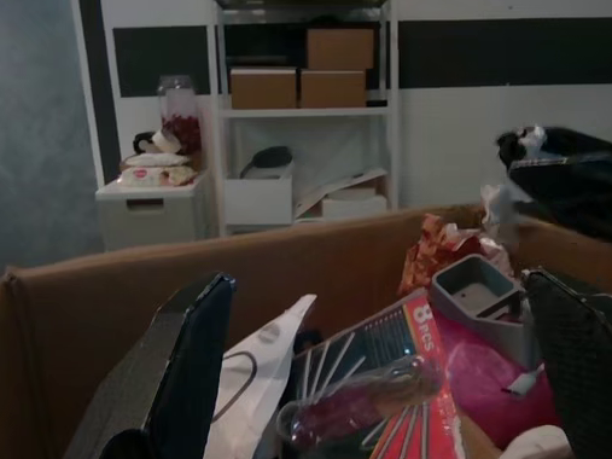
From this vantage point, how far off is pixel column 454, row 300? Answer in a sentence.
From the lens, pixel column 454, row 300 is about 32.1 centimeters away.

Give me the range from the camera to pixel column 561, row 354. Answer in a sentence.
From the viewpoint of this photo, pixel column 561, row 354 is 9.0 centimeters away.

dist pixel column 484, row 401 to pixel column 561, row 354? Answer in a sentence.
As the crow flies, pixel column 484, row 401 to pixel column 561, row 354 is 19.7 centimeters.

Given pixel column 484, row 401 and pixel column 610, row 393, return the one closer to the camera. Answer in a sentence.
Comparing pixel column 484, row 401 with pixel column 610, row 393, the nearer to the camera is pixel column 610, row 393.

Pixel column 561, row 327 is how far from the camera? Use a full sentence.
The camera's distance to pixel column 561, row 327 comes out to 8.9 centimeters.

What distance separates pixel column 389, row 447 from pixel column 468, row 304? Answer in a sentence.
Taking depth into account, pixel column 389, row 447 and pixel column 468, row 304 are 12.3 centimeters apart.

pixel column 389, row 447 or pixel column 468, row 304 nearer to camera
Answer in a sentence.
Between pixel column 389, row 447 and pixel column 468, row 304, the one more in the foreground is pixel column 389, row 447.

